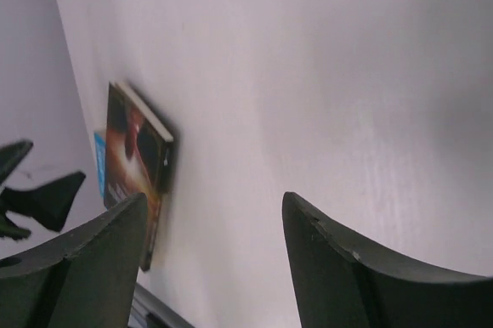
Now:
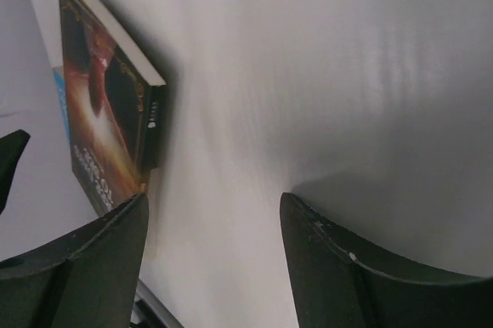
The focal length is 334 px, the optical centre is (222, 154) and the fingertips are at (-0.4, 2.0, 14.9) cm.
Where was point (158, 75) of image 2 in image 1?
[170, 135]
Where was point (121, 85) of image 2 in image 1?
[148, 141]
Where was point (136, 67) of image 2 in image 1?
[157, 130]
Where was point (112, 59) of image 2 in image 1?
[142, 125]
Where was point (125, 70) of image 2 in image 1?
[150, 132]
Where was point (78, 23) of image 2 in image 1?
[121, 105]
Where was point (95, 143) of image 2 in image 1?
[126, 178]
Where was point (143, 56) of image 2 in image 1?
[161, 124]
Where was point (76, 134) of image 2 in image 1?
[111, 175]
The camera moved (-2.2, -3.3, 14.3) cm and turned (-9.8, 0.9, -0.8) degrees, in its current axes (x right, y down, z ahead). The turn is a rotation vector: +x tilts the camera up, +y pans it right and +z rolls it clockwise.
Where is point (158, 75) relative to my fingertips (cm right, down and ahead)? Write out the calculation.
Same point in image 1: (170, 135)
Lens distortion: small
Corrected for the turn = (170, 135) rotated by (9.8, -0.9, 0.8) degrees = (164, 76)
Shift in x = 164 − 158 = 6 px, too small to triangulate
Depth ≈ 19.0 cm
Right of the camera = (x − centre x) × depth / focal length = (158 − 222) × 19.0 / 334 = -3.6 cm
Down from the camera = (y − centre y) × depth / focal length = (75 − 154) × 19.0 / 334 = -4.5 cm
From the fingertips = (right, down, depth) − fingertips = (-3.6, -4.5, 19.0) − (-0.4, 2.0, 14.9) = (-3.2, -6.5, 4.1) cm
Between the fingers? no
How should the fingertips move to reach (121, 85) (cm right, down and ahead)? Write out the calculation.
Same point in image 1: (148, 141)
Lens distortion: small
Corrected for the turn = (148, 141) rotated by (9.8, -0.9, 0.8) degrees = (141, 82)
Shift in x = 141 − 121 = 20 px
Pixels from centre = 141 − 222 = -81 px
Depth = (focal length × move right − pixels from centre × move ahead) / shift = (334 × (-2.2) − (-81) × 14.3) / 20 = (-734.8 − (-1158.3)) / 20 = 423.5 / 20 = 21.2 cm
Right of the camera = (x − centre x) × depth / focal length = (121 − 222) × 21.2 / 334 = -6.4 cm
Down from the camera = (y − centre y) × depth / focal length = (85 − 154) × 21.2 / 334 = -4.4 cm
From the fingertips = (right, down, depth) − fingertips = (-6.4, -4.4, 21.2) − (-0.4, 2.0, 14.9) = (-6.0, -6.4, 6.3) cm
Between the fingers? no
